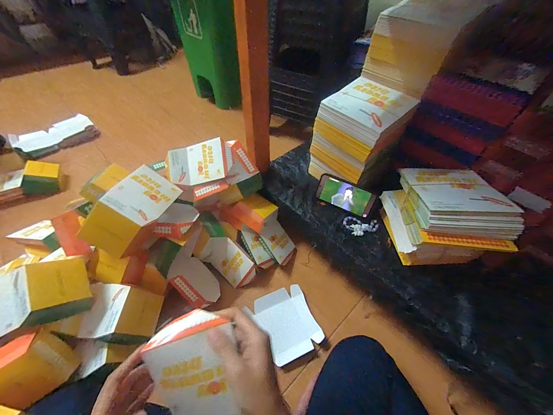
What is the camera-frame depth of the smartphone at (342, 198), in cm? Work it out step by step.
Edges: (318, 185), (373, 208)
Real size across the view ≈ 16.5 cm
Size in the image = √((373 - 318)² + (208 - 185)²) = 60 px
Focal length ≈ 230 px
Depth = focal length × real size / size in the image = 230 × 16.5 / 60 = 63.2 cm
